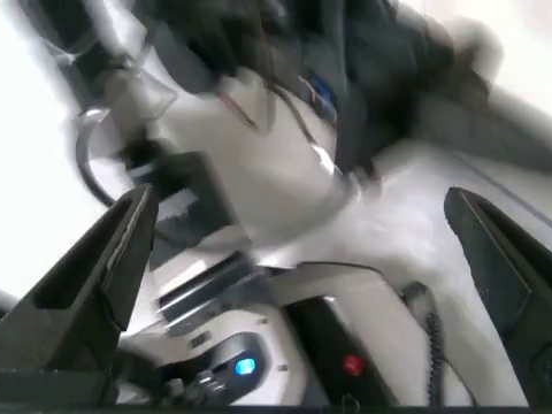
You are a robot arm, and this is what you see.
**Question:** what depth is the point at (358, 200) at
**Answer:** 1.007 metres

**Question:** Estimate depth: the point at (505, 74).
**Answer:** 0.551 metres

**Question:** Estimate the extra distance from the camera to the point at (361, 328) compared with the point at (504, 20).
**Answer:** 0.141 metres

**Question:** How far are the point at (505, 74) and the point at (358, 200) from each other?
**Answer:** 0.506 metres

**Question:** Depth of the point at (240, 206) from the viewer?
**Answer:** 0.936 metres

